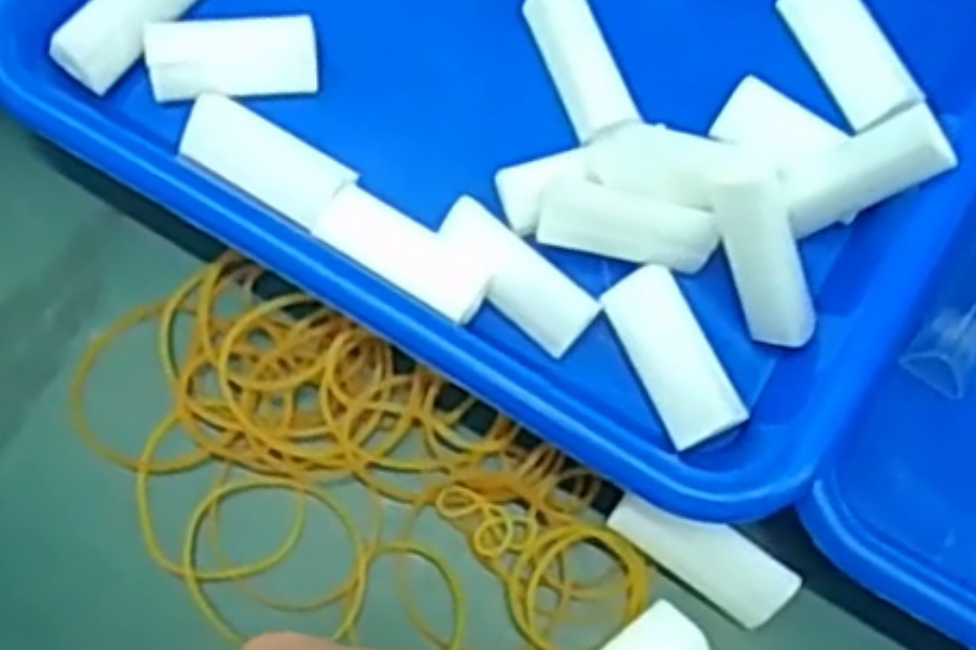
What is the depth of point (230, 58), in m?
0.339
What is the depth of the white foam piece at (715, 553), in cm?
31.7
